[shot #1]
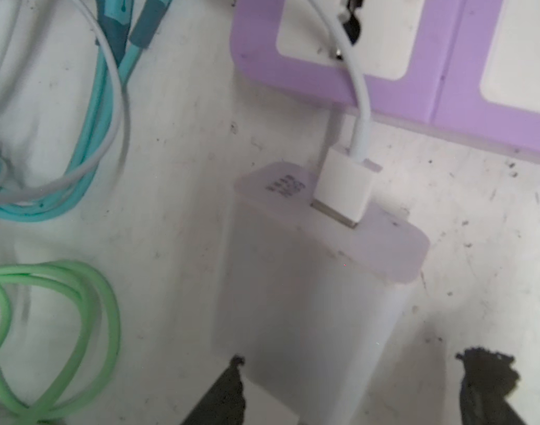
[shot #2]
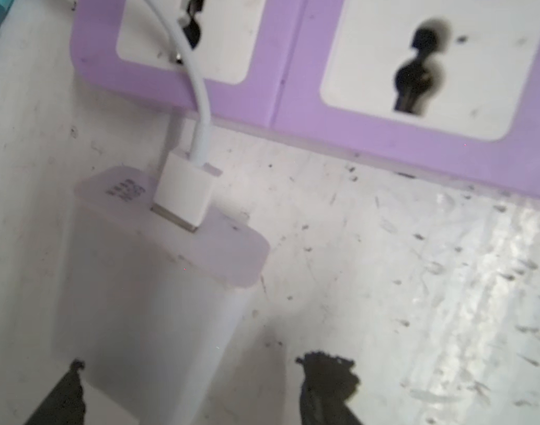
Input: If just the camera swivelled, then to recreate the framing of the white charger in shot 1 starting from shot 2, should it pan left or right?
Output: left
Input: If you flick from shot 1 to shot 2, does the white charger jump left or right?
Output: left
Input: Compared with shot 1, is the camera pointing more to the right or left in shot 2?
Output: right
